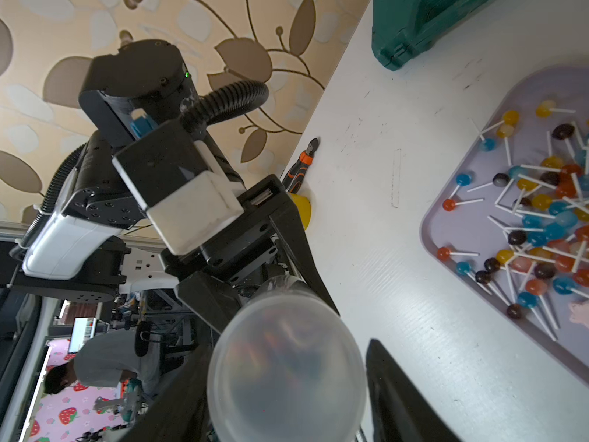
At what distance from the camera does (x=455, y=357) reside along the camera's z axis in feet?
0.987

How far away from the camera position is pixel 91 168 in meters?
0.211

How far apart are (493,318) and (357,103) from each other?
383mm

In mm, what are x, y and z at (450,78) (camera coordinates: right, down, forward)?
(211, -182, 345)

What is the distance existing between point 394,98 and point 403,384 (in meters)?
0.434

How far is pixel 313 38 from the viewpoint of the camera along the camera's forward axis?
580 mm

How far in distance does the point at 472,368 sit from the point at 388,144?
301 millimetres

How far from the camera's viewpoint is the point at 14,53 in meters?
0.437

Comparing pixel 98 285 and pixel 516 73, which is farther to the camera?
pixel 98 285

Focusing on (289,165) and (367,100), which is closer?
(367,100)

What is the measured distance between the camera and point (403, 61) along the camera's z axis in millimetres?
398

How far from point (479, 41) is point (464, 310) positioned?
311 mm

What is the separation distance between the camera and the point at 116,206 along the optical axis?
230mm

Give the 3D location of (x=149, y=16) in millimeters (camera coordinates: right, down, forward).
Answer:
(-286, -375, 464)

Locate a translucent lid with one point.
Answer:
[286, 368]

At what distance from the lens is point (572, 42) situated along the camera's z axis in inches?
9.94

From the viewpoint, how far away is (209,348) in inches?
3.49

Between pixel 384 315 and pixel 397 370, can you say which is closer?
pixel 397 370
